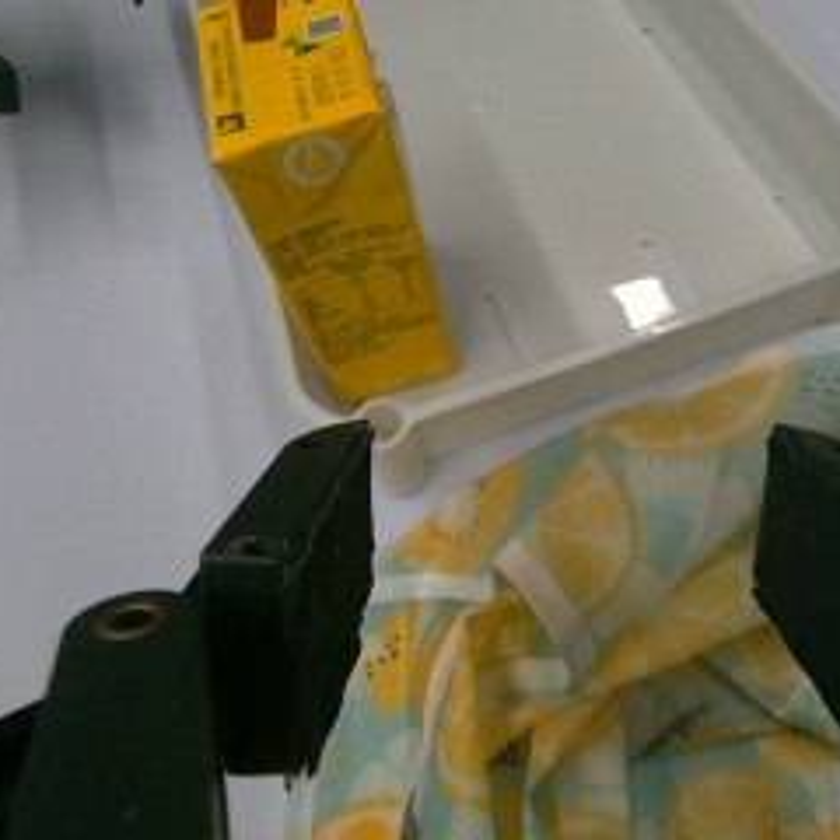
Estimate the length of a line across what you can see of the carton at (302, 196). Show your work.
True span ≈ 4.0 cm
Edges: (243, 215), (400, 166)
Span in the image = √((400 − 243)² + (215 − 166)²) = 164 px
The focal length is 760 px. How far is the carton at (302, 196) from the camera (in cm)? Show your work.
Distance = focal length × true span / span in the image = 760 × 4.0 / 164 = 18.5 cm
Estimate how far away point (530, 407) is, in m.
0.23
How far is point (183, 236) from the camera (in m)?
0.31
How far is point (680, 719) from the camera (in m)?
0.20
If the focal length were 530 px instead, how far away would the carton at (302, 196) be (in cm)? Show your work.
Distance = focal length × true span / span in the image = 530 × 4.0 / 164 = 12.9 cm
